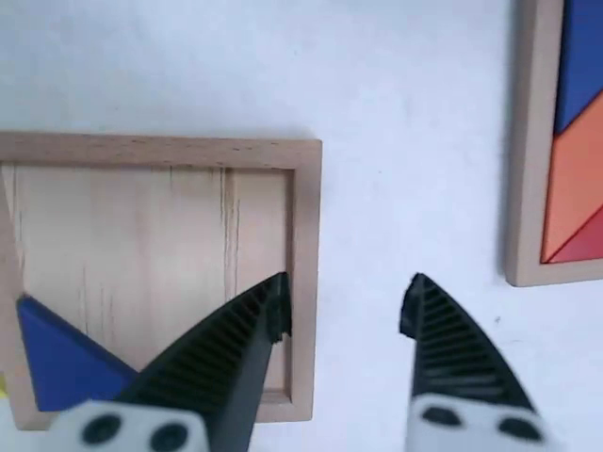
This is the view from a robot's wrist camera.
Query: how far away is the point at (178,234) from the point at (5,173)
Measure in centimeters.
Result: 6.2 centimeters
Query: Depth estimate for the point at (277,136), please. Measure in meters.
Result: 0.158 meters
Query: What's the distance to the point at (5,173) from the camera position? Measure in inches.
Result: 5.9 inches
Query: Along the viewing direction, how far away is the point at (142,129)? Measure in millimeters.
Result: 151 millimeters
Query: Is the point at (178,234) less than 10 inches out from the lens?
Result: yep
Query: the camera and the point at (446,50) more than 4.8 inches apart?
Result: yep
